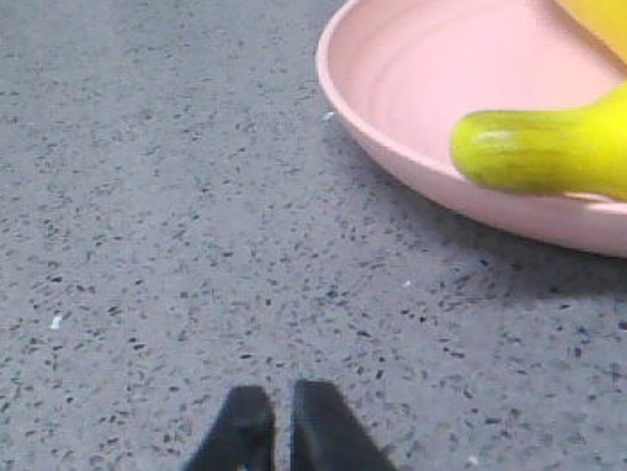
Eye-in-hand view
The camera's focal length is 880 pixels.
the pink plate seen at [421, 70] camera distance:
12 inches
